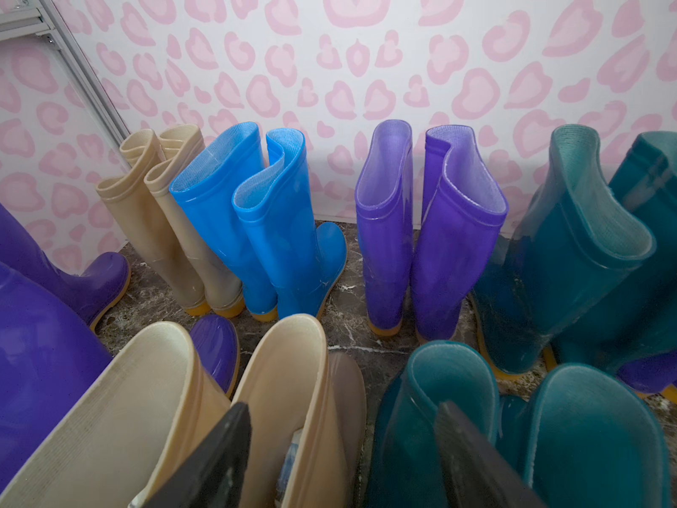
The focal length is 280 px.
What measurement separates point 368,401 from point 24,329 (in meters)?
0.361

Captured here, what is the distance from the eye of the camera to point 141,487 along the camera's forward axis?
0.190m

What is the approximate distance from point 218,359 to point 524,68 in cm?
59.4

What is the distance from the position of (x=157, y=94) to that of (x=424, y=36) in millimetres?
555

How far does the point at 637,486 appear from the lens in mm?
121

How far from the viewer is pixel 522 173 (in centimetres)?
52.6

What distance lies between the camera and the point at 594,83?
16.37 inches

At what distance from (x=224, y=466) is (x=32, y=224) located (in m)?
0.787

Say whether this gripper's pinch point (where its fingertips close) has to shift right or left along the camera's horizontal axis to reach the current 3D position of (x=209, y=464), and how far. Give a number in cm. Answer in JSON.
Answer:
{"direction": "left", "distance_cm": 3.2}

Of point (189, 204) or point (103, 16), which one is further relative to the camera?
point (103, 16)

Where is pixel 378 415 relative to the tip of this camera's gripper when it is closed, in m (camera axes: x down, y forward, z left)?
(0.150, 0.281, -0.052)

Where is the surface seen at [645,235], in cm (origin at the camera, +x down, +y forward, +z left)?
(-1.2, 19.3, -21.1)

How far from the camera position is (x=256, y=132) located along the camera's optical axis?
1.280ft

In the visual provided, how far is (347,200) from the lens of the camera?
67.0cm

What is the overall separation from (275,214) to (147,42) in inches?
20.57

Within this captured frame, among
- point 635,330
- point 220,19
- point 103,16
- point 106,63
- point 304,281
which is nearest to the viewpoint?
point 635,330

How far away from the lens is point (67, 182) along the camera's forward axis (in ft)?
2.060

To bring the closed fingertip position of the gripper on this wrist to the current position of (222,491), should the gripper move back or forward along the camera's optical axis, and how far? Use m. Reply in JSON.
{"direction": "back", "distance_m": 0.017}

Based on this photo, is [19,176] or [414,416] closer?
[414,416]

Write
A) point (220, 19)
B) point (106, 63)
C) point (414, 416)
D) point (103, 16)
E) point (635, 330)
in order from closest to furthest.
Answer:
1. point (414, 416)
2. point (635, 330)
3. point (220, 19)
4. point (103, 16)
5. point (106, 63)

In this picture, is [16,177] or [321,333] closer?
[321,333]

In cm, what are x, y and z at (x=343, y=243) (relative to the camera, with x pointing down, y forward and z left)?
(-1.9, 57.0, -1.1)

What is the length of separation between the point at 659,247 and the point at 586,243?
0.102m

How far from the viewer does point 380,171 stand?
11.27 inches

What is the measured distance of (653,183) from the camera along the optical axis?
0.251 metres

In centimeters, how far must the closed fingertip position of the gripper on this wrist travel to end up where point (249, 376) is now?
8.7

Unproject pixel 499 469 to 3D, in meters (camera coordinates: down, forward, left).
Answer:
(0.047, 0.065, -0.037)
